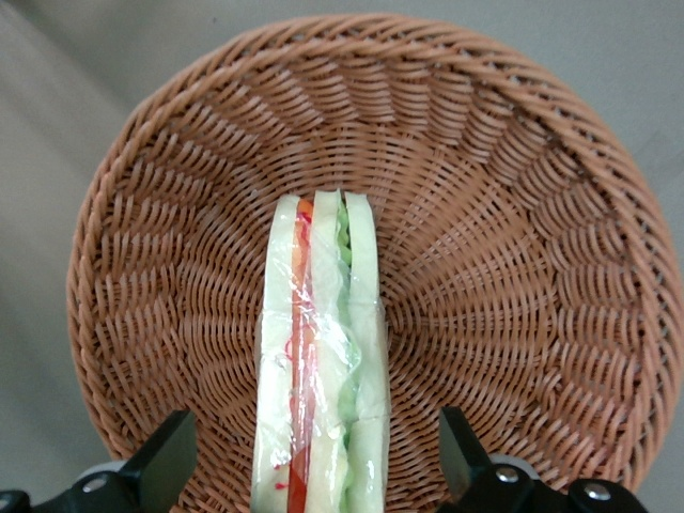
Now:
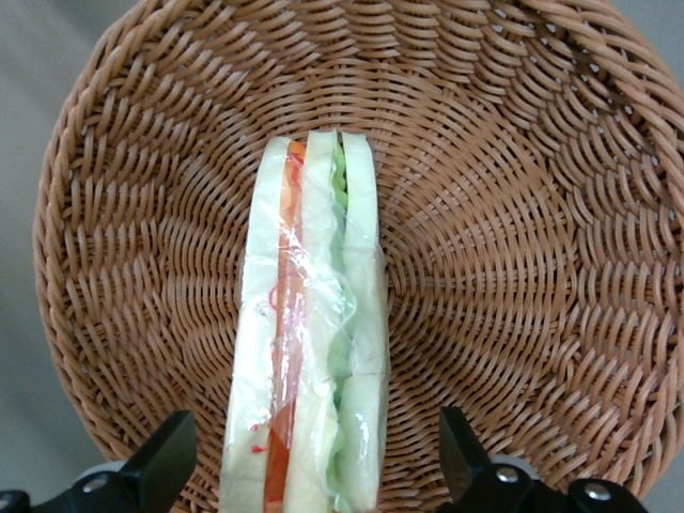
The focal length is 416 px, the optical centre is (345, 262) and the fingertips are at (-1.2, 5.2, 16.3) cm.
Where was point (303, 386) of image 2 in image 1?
[318, 430]
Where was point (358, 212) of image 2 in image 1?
[361, 268]
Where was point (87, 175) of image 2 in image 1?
[115, 230]
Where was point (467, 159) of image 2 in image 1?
[457, 213]
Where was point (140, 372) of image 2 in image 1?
[160, 404]
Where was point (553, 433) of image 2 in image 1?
[538, 457]
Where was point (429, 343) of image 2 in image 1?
[425, 376]
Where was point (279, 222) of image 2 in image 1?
[291, 279]
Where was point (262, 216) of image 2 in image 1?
[276, 273]
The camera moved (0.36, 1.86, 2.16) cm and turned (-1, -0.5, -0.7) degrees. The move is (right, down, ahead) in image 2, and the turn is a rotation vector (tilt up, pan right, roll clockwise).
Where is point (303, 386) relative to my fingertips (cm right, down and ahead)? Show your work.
Match in image 1: (318, 430)
Lens distortion: small
With the camera's turn undone = (318, 430) rotated by (1, 0.5, 0.7) degrees = (320, 421)
Parallax in y = 421 − 386 = 35 px
Pixels from centre = 421 − 262 = 159 px
Depth = (focal length × move down − pixels from centre × move ahead) / parallax = (416 × 1.86 − 159 × 2.16) / 35 = (773.76 − 343.44) / 35 = 430.32 / 35 = 12.3 cm
Right of the camera = (x − centre x) × depth / focal length = (303 − 345) × 12.3 / 416 = -1.2 cm
Down from the camera = (y − centre y) × depth / focal length = (386 − 262) × 12.3 / 416 = 3.7 cm
Offset = (right, down, depth) − fingertips = (-1.2, 3.7, 12.3) − (-1.2, 5.2, 16.3) = (0.0, -1.5, -4.0) cm
Is that point where the fingertips would close? no
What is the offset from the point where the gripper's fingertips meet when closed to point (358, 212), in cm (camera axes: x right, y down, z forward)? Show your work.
Match in image 1: (361, 268)
Lens distortion: small
With the camera's turn undone = (361, 268) rotated by (1, 0.5, 0.7) degrees = (365, 261)
Parallax in y = 261 − 212 = 49 px
Pixels from centre = 261 − 262 = -1 px
Depth = (focal length × move down − pixels from centre × move ahead) / parallax = (416 × 1.86 − (-1) × 2.16) / 49 = (773.76 − (-2.16)) / 49 = 775.92 / 49 = 15.8 cm
Right of the camera = (x − centre x) × depth / focal length = (358 − 345) × 15.8 / 416 = 0.5 cm
Down from the camera = (y − centre y) × depth / focal length = (212 − 262) × 15.8 / 416 = -1.9 cm
Offset = (right, down, depth) − fingertips = (0.5, -1.9, 15.8) − (-1.2, 5.2, 16.3) = (1.7, -7.1, -0.5) cm
Is that point where the fingertips would close? no
